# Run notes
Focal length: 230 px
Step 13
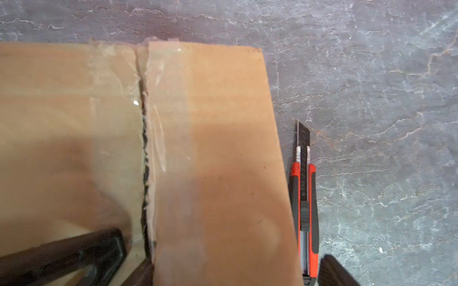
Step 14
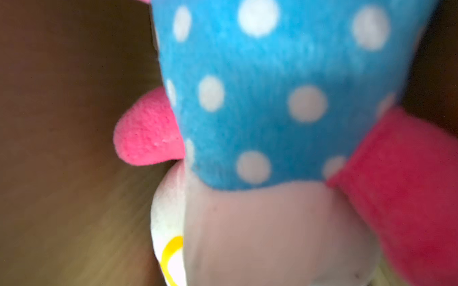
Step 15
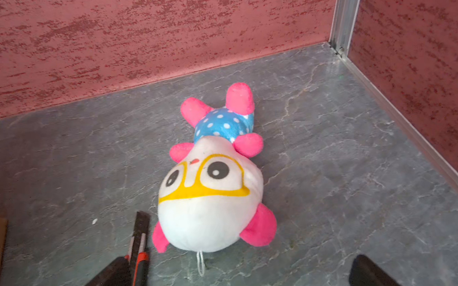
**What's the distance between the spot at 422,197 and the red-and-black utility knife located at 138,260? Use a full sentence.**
The vector from the spot at 422,197 to the red-and-black utility knife located at 138,260 has a length of 33.4 cm.

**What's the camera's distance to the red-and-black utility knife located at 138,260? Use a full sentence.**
The red-and-black utility knife located at 138,260 sits 26.0 cm from the camera.

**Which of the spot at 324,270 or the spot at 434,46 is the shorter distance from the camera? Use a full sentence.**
Weighing the spot at 324,270 against the spot at 434,46 for camera distance, the nearer is the spot at 324,270.

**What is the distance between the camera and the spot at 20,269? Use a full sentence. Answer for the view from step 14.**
The range from the camera to the spot at 20,269 is 8.0 cm.

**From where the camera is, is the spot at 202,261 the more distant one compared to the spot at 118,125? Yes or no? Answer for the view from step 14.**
no

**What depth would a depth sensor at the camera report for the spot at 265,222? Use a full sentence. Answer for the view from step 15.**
Looking through the camera, the spot at 265,222 is about 22.2 cm away.

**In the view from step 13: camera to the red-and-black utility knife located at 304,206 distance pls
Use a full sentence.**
Measured from the camera, the red-and-black utility knife located at 304,206 is 26.7 cm away.

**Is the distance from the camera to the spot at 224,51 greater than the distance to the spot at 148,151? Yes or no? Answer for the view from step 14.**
no

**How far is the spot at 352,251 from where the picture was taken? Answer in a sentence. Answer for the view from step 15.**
The camera's distance to the spot at 352,251 comes out to 23.9 cm.

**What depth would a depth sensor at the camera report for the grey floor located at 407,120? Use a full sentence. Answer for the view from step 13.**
The photo places the grey floor located at 407,120 at a depth of 33.9 cm.

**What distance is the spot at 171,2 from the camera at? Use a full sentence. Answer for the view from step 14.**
The z-distance from the camera to the spot at 171,2 is 5.9 cm.

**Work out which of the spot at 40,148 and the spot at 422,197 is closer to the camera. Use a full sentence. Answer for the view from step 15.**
Weighing the spot at 40,148 against the spot at 422,197 for camera distance, the nearer is the spot at 422,197.

